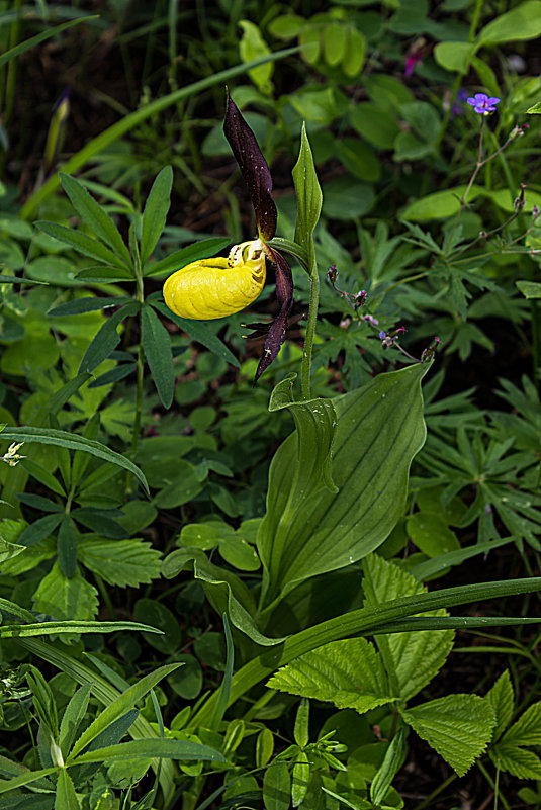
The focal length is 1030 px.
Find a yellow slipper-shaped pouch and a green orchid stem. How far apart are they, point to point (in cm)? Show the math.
Yellow slipper-shaped pouch: at (217, 283), depth ≈ 34.1 cm
Green orchid stem: at (309, 333), depth ≈ 33.4 cm
Offset in the image plane ≈ 3.5 cm
Depth offset = 34.1 - 33.4 = 0.7 cm
Straight-line distance = sqrt(offset in the image plane^2 + depth offset^2) = sqrt(3.5^2 + 0.7^2) = 3.6 cm
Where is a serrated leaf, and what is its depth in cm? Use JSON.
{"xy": [407, 645], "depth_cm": 35.9}
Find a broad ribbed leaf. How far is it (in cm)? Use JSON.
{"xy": [357, 481], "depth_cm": 36.5}
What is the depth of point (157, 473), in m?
0.417
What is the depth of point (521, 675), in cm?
39.5
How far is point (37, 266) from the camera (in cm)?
48.3
